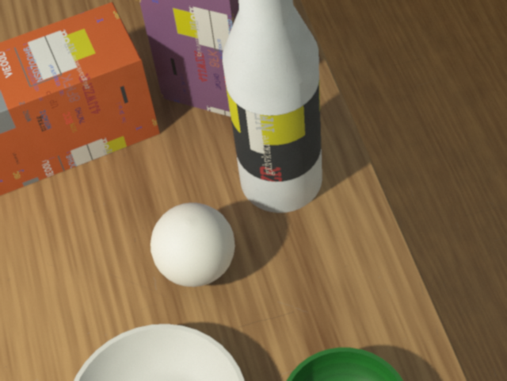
1. Are the camera and the ball at 192,244 separated by more than 10 inches?
Yep.
2. How far off is the surface at 27,71 from whoever took this picture? Roughly is fine.
28 inches.
3. I'd like the distance from the camera to the surface at 81,82. Roughly is fine.
28 inches.
4. Determine whether the surface at 196,101 is located at a distance greater than 13 inches from the camera.
Yep.
5. Distance between the surface at 371,25 and the ball at 192,244 please
Roughly is fine.
56 inches.
6. Give me the range from the camera to the surface at 217,326. Roughly is fine.
27 inches.
7. depth check: the surface at 446,71 vs the surface at 478,306, which is farther
The surface at 446,71.
